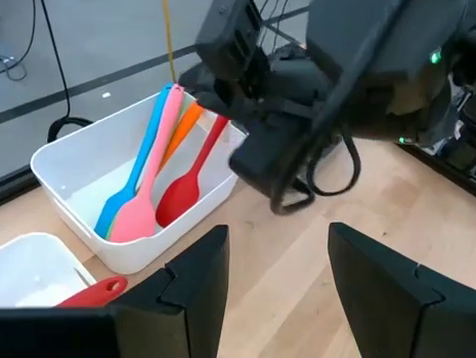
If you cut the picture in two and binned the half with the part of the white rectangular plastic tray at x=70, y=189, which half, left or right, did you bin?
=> Left.
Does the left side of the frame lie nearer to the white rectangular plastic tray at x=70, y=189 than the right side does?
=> Yes.
